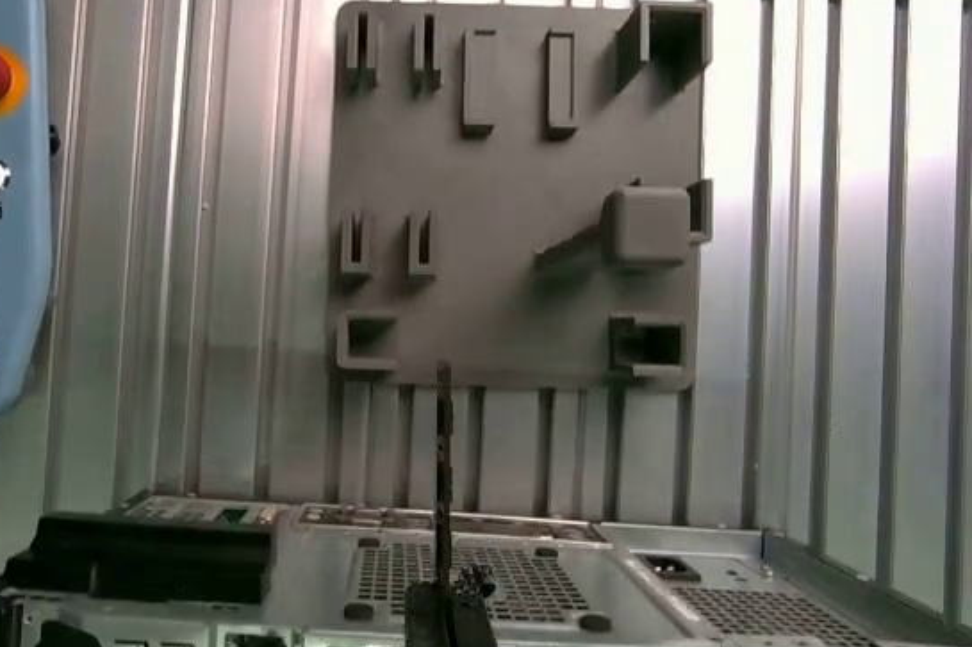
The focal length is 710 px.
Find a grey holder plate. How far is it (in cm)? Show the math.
Pixel: (521, 195)
Edge pixels: (519, 8), (519, 387)
Size in the image = 387 - 8 = 379 px
Physical size ≈ 21.6 cm
Distance = focal length · physical size / size in the image = 710 · 21.6 / 379 = 40.5 cm
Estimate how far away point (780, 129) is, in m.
0.408
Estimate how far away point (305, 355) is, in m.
0.402
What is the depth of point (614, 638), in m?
0.233
